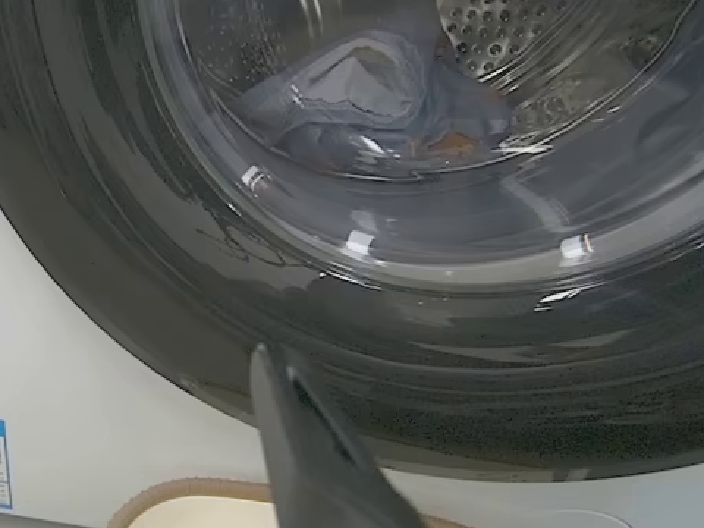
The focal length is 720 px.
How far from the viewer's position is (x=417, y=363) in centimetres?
39.4

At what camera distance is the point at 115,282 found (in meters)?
0.347

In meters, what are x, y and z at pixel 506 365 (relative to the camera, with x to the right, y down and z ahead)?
(0.073, 0.051, 0.397)

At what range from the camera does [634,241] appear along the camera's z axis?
396 millimetres

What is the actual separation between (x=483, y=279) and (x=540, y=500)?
0.197 m

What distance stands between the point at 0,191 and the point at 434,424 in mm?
254

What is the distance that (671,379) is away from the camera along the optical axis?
0.399 m

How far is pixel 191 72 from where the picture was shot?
13.37 inches

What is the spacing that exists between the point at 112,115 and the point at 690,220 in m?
0.274

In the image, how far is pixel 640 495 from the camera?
0.522 m

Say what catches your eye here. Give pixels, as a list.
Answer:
- clothes (370, 100)

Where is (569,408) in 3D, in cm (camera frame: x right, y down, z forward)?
(10.3, 7.2, 40.4)

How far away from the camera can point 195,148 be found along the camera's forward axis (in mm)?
353

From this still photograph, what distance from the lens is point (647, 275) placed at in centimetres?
38.9

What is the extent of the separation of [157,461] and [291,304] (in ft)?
0.594
